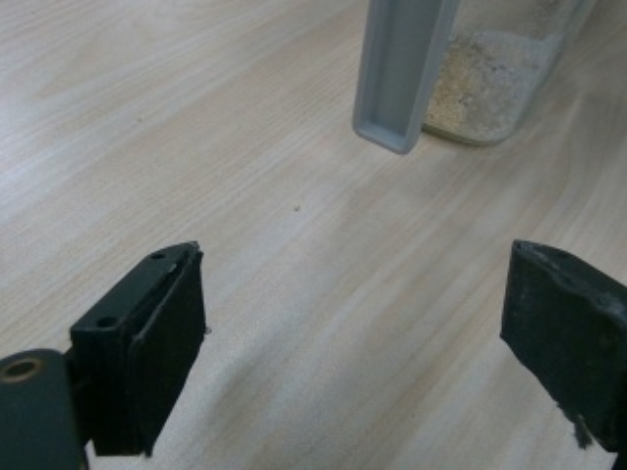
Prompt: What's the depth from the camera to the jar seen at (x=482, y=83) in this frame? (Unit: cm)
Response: 14.8

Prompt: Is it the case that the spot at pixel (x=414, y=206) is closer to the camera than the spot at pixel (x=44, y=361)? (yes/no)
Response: no

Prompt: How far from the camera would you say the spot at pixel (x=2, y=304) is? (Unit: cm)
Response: 13.3

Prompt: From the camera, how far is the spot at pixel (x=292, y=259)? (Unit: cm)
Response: 14.3

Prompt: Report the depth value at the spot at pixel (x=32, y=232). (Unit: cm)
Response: 14.9

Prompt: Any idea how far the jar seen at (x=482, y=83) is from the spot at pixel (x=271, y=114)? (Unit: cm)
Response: 8.5

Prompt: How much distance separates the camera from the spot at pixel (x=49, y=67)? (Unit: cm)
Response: 20.0

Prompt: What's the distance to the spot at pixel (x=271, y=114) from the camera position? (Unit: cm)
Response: 18.3

